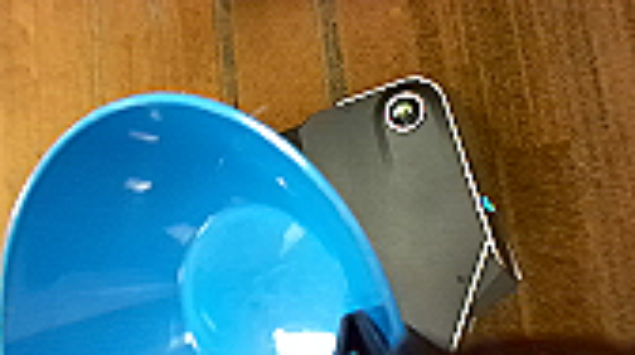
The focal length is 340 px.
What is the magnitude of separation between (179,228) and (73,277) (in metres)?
0.049

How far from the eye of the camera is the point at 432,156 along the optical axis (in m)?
0.513

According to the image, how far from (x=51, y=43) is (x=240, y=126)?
5.809 ft

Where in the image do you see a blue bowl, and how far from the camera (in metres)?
(190,239), 0.173 metres

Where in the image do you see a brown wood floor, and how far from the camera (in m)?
(557, 115), 0.639 m

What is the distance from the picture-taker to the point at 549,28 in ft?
2.128

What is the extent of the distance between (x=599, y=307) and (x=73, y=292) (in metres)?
0.774

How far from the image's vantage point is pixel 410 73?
75.9cm

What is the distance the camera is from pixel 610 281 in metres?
0.595

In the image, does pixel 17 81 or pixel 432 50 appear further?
pixel 17 81

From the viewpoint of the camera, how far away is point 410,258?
1.649ft

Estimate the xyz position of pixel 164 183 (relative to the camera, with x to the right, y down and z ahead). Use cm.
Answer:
(-7.1, 0.3, 15.9)

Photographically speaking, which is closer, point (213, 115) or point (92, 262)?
point (213, 115)

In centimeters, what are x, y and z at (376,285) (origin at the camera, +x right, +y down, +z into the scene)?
(2.0, 3.6, 11.3)

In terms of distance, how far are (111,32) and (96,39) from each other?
3.48 inches

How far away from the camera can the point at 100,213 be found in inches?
6.10

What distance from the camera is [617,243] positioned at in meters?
0.593

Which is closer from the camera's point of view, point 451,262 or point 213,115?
point 213,115

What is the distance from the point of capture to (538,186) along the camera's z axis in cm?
64.7
